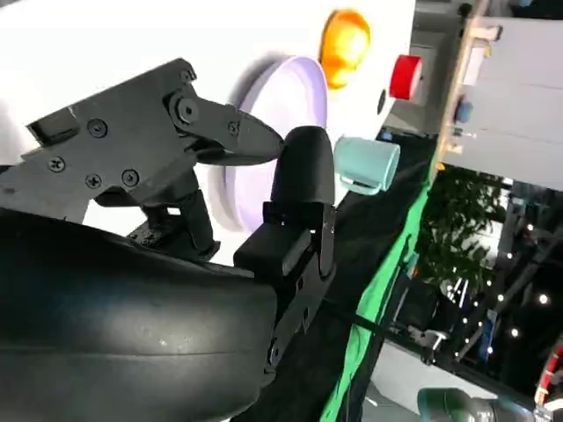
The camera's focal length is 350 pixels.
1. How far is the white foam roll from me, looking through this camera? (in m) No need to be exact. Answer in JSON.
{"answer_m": null}
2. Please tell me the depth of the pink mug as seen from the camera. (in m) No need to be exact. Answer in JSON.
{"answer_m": null}
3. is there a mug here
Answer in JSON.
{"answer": true}
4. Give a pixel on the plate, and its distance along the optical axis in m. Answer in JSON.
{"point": [287, 101], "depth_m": 0.4}
